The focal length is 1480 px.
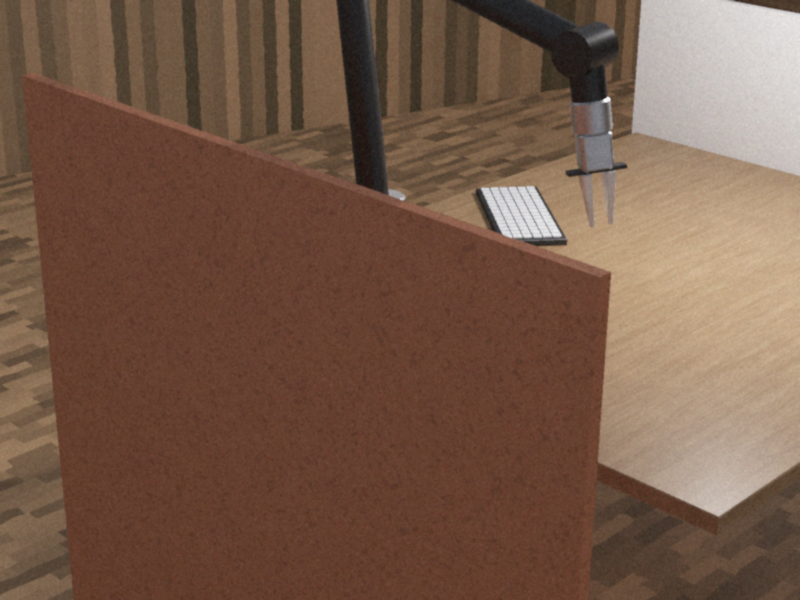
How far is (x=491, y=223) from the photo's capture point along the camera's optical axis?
9.541 feet

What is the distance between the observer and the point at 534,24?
208.2 cm

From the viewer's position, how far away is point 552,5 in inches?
237.94

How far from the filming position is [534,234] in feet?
9.319

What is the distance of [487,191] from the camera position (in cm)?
306.2

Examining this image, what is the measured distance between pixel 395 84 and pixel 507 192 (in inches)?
111.44

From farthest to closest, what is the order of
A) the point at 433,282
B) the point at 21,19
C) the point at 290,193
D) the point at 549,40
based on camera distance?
the point at 21,19 → the point at 549,40 → the point at 290,193 → the point at 433,282

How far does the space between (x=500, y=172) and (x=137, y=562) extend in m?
3.012

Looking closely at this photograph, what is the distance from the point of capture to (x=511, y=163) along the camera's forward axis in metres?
5.320

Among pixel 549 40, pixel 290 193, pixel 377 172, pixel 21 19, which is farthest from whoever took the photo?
pixel 21 19

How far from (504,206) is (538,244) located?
0.184 m

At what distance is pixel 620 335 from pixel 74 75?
3184 mm

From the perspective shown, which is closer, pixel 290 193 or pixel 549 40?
pixel 290 193

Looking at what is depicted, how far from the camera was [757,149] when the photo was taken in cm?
327.6

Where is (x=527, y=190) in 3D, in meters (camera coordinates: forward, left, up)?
(3.077, -0.265, 0.227)

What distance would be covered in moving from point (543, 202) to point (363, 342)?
3.980ft

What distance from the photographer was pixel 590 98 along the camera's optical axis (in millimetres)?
2066

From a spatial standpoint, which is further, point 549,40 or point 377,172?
point 377,172

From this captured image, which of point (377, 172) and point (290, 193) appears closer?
point (290, 193)

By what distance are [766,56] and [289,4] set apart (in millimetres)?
2623

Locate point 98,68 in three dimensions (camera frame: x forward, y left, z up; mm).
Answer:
(5183, 1054, 809)

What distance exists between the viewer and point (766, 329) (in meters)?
2.493

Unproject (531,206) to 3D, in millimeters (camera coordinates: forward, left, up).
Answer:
(2982, -265, 188)
